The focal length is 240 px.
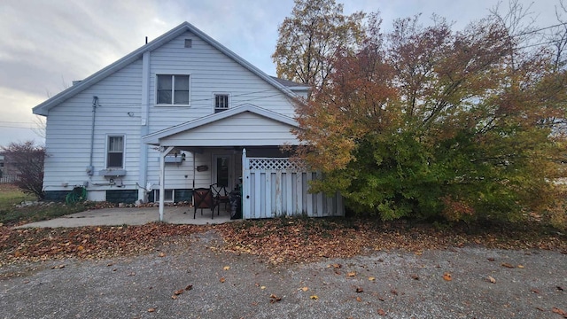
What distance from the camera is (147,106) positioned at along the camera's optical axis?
10.4 meters

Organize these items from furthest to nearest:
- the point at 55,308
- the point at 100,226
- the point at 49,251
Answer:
the point at 100,226, the point at 49,251, the point at 55,308

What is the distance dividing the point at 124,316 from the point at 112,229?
4347 millimetres

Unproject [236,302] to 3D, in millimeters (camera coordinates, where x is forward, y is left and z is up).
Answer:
(2969, 576, -1740)

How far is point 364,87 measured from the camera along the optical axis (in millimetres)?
5258

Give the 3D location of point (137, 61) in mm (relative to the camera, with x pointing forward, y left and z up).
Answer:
(10523, 6281, 4219)

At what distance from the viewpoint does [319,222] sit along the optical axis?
626cm

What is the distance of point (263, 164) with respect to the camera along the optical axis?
6.82m

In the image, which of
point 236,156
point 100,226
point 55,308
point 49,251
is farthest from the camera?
point 236,156

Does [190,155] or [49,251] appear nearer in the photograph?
[49,251]

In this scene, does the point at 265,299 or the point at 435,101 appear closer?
the point at 265,299

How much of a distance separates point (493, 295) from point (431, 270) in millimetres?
818

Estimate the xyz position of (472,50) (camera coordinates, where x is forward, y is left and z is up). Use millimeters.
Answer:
(5207, -4034, 2314)

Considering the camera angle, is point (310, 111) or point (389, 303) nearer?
point (389, 303)

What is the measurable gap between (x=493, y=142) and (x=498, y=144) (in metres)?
0.11

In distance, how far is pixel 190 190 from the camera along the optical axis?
10445mm

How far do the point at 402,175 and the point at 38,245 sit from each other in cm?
793

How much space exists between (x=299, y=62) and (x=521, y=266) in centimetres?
1834

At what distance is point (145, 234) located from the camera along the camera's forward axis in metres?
5.73

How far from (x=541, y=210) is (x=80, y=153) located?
14.8 m

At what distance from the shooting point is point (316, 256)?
174 inches

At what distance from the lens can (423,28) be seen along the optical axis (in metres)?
5.79

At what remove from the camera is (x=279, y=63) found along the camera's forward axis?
1986 cm
